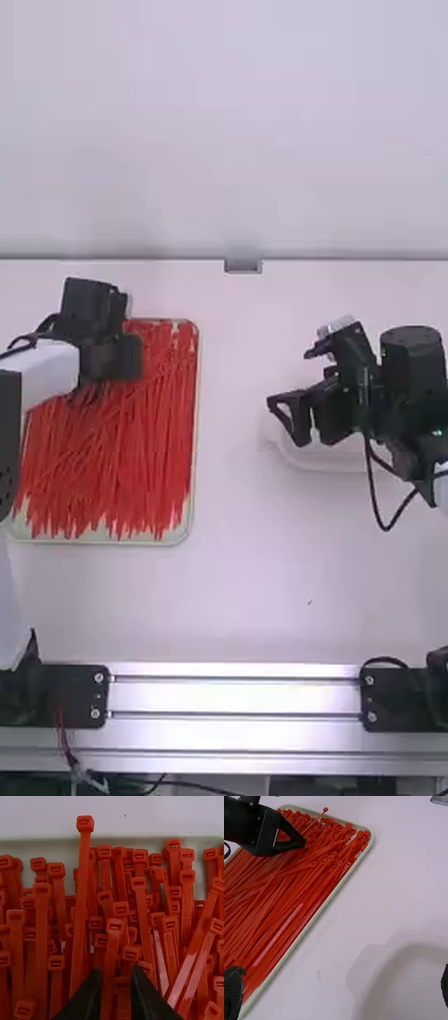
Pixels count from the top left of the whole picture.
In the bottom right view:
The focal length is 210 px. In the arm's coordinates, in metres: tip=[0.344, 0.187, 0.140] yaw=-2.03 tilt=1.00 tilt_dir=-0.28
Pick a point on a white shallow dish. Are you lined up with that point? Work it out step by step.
White shallow dish: pixel (421, 982)
Spot straight below the gripper: (385, 1002)
Offset right in the image ~ 0.043 m
Offset up in the image ~ 0.020 m
Image right, in the arm's axes = (cos(yaw), sin(yaw)) = (cos(-2.03), sin(-2.03)) = (-0.443, -0.896)
Image up, in the arm's axes = (-sin(yaw), cos(yaw)) = (0.896, -0.443)
Move = offset right * image right + offset up * image up = 0.043 * (-0.443, -0.896) + 0.020 * (0.896, -0.443) = (-0.001, -0.047) m
Goal = tip + move = (0.344, 0.187) + (-0.001, -0.047) = (0.343, 0.140) m
Distance to move = sqrt((-0.001)**2 + (-0.047)**2) = 0.047 m
Lined up (within 0.02 m)? 0.047 >= 0.02, so no
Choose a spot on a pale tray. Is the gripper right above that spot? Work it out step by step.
Pale tray: pixel (340, 884)
Spot straight below the gripper: (385, 1002)
Offset right in the image ~ -0.052 m
Offset up in the image ~ 0.167 m
Image right, in the arm's axes = (cos(yaw), sin(yaw)) = (cos(-2.03), sin(-2.03)) = (-0.443, -0.896)
Image up, in the arm's axes = (-sin(yaw), cos(yaw)) = (0.896, -0.443)
Move = offset right * image right + offset up * image up = -0.052 * (-0.443, -0.896) + 0.167 * (0.896, -0.443) = (0.173, -0.027) m
Goal = tip + move = (0.344, 0.187) + (0.173, -0.027) = (0.517, 0.160) m
Distance to move = sqrt(0.173**2 + (-0.027)**2) = 0.175 m
Lined up (within 0.02 m)? 0.175 >= 0.02, so no
